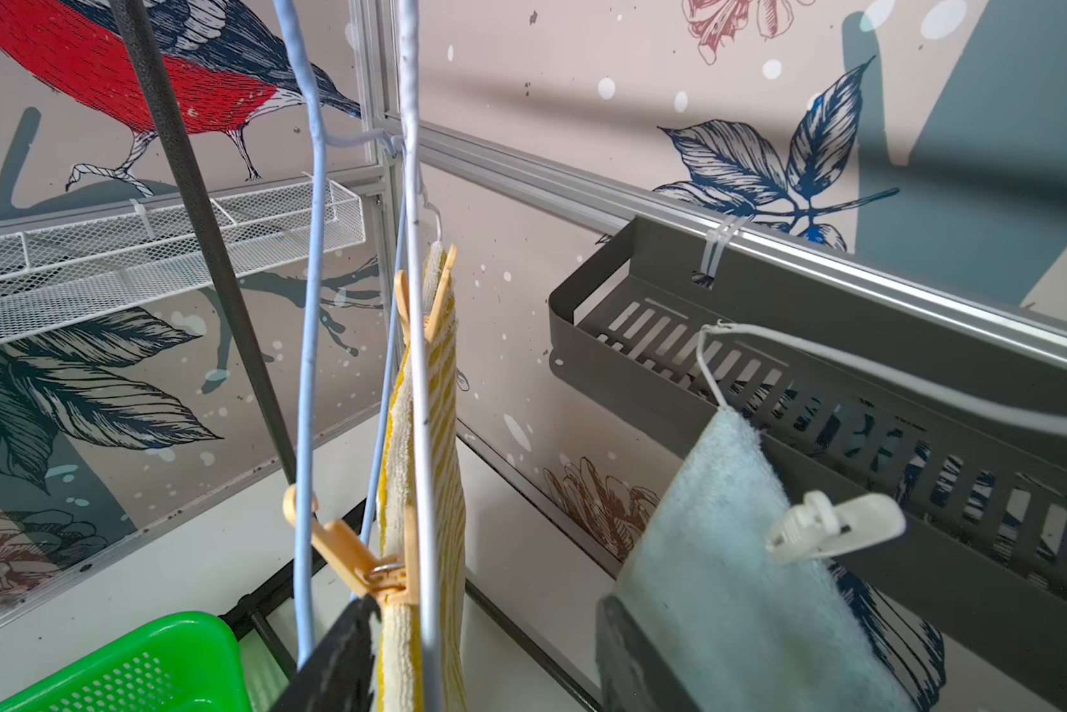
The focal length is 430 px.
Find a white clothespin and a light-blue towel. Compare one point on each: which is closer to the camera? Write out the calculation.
White clothespin: pixel (817, 530), depth ≈ 14.9 cm
Light-blue towel: pixel (757, 636), depth ≈ 19.1 cm
Depths: 14.9 < 19.1
Answer: white clothespin
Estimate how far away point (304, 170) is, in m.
0.561
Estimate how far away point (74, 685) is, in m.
0.366
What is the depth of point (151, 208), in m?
0.438
